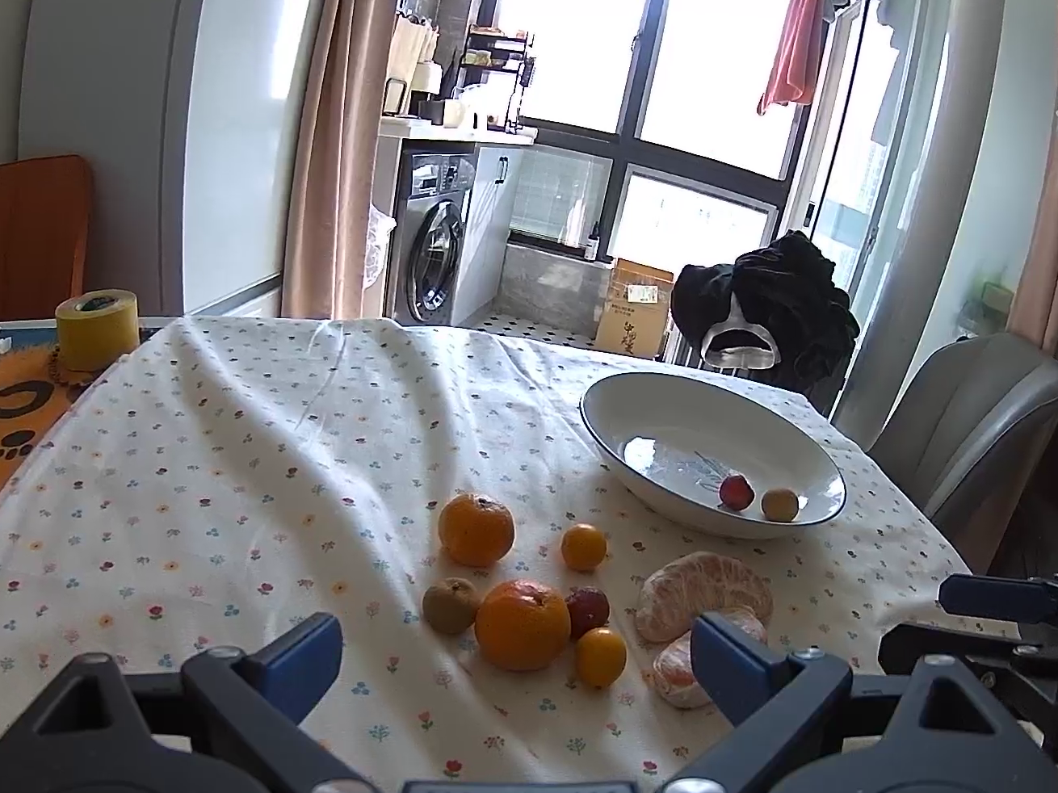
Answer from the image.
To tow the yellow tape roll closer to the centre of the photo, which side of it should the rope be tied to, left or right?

right

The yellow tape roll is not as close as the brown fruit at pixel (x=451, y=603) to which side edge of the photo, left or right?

right

